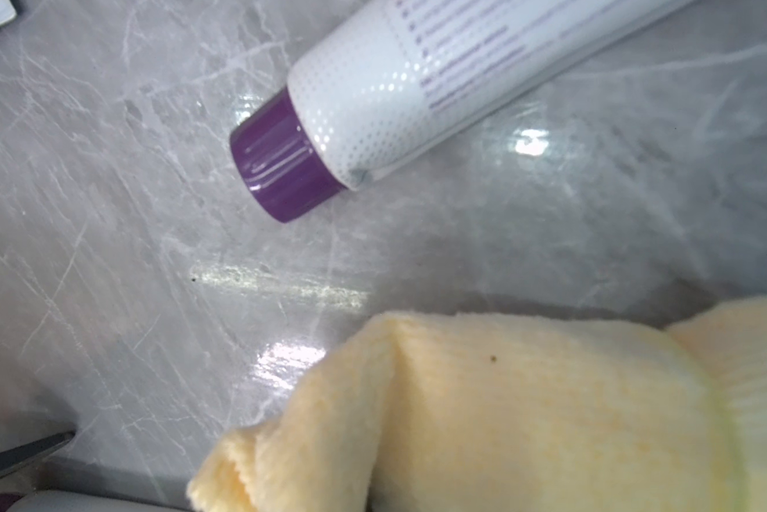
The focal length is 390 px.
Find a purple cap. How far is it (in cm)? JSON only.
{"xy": [288, 178], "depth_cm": 9.1}
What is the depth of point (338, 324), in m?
0.13
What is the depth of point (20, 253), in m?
0.16
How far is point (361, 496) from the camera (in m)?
0.08
